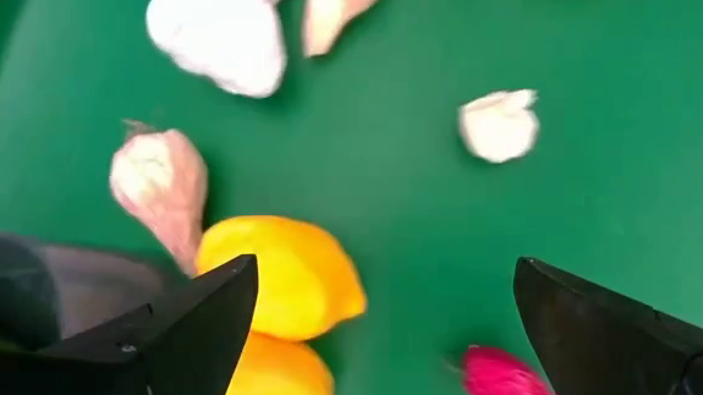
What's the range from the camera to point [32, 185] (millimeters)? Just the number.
212

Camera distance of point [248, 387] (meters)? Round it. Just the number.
0.14

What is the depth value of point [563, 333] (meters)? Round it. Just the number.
0.08

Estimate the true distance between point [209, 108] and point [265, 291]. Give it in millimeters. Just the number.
111

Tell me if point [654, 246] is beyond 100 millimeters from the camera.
yep

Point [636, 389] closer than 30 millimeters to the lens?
nope

